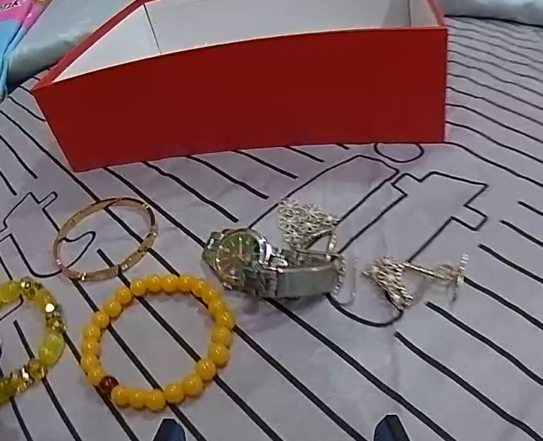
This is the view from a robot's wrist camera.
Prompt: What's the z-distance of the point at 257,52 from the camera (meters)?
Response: Somewhere near 0.214m.

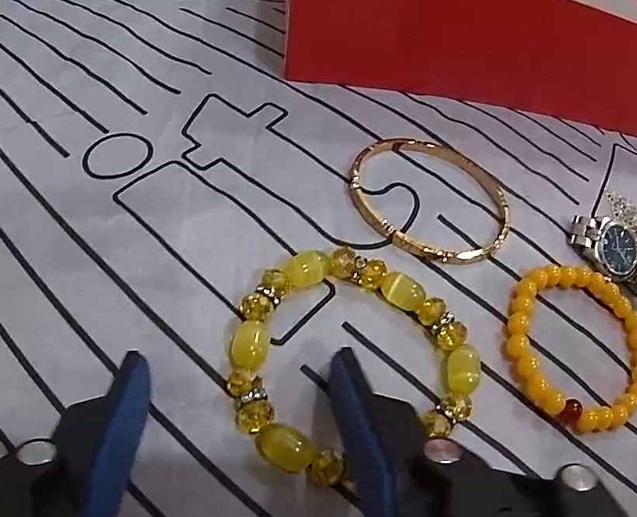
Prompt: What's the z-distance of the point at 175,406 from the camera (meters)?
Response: Somewhere near 0.117m.

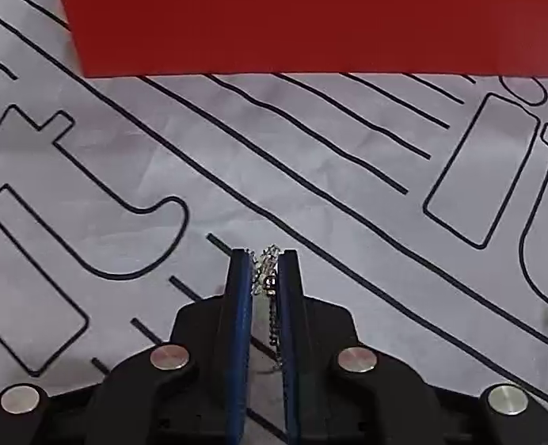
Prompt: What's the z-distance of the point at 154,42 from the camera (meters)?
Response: Somewhere near 0.174m.

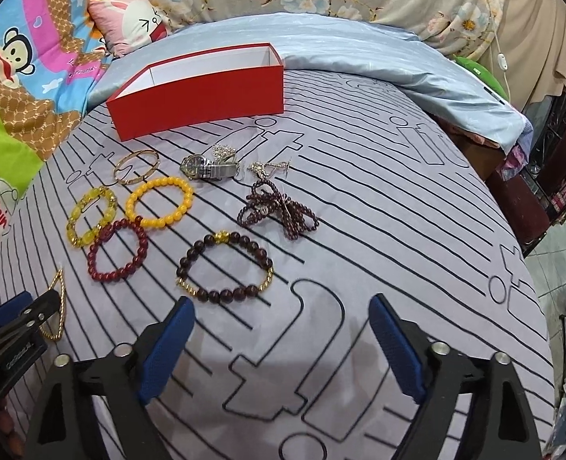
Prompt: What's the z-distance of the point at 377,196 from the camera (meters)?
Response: Somewhere near 0.197m.

